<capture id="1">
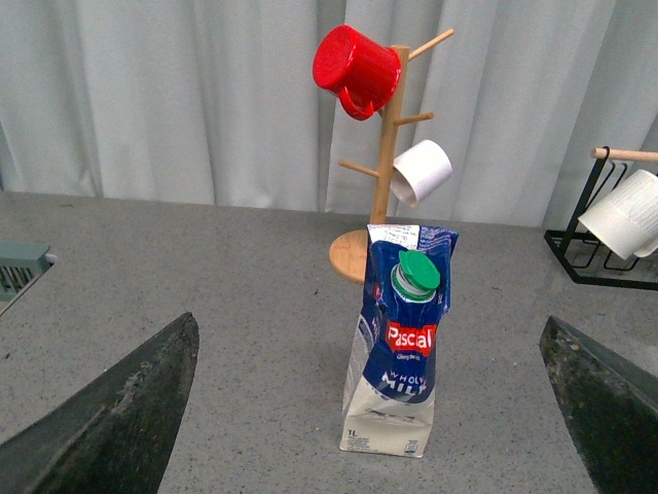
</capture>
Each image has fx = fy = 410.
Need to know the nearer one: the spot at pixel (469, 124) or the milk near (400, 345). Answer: milk near (400, 345)
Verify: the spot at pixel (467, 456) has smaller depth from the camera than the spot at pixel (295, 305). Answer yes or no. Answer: yes
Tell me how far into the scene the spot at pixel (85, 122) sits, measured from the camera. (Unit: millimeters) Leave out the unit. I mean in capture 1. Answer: 676
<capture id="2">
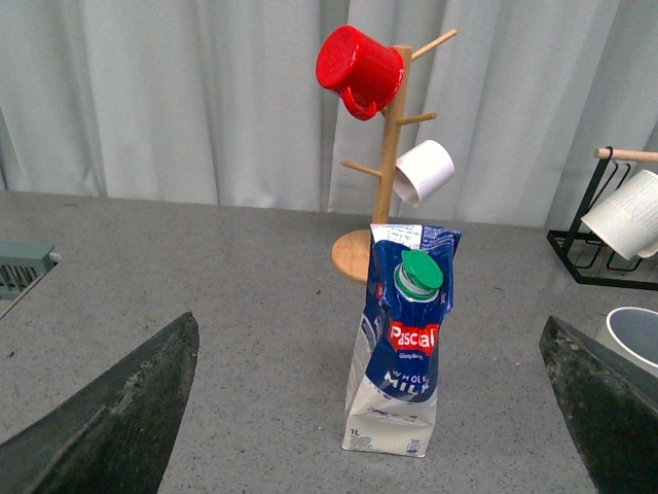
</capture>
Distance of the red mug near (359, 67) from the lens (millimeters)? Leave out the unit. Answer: 410
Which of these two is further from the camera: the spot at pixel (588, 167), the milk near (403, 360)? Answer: spot at pixel (588, 167)
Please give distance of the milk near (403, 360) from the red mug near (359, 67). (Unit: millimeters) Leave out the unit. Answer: 294
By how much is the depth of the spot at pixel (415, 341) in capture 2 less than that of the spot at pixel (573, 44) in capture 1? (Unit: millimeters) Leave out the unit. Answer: 296
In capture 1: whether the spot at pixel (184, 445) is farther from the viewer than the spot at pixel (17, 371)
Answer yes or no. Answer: no
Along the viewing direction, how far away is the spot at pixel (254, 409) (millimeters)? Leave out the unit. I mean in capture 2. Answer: 395
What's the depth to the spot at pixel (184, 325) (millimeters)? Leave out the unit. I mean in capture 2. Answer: 92
